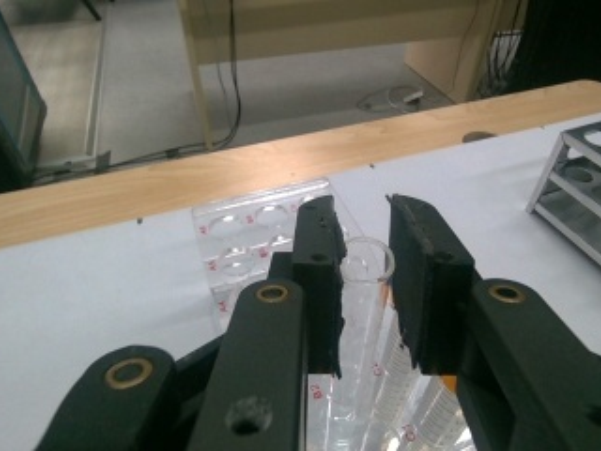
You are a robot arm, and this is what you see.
camera-to-spot at (x=472, y=200) distance = 0.328 m
camera-to-spot at (x=8, y=100) distance = 1.363 m
camera-to-spot at (x=549, y=38) distance = 1.191 m
camera-to-spot at (x=560, y=196) distance = 0.292 m
camera-to-spot at (x=231, y=209) distance = 0.219 m
camera-to-spot at (x=385, y=74) distance = 2.115 m
estimated depth of the spot at (x=436, y=25) = 1.502 m
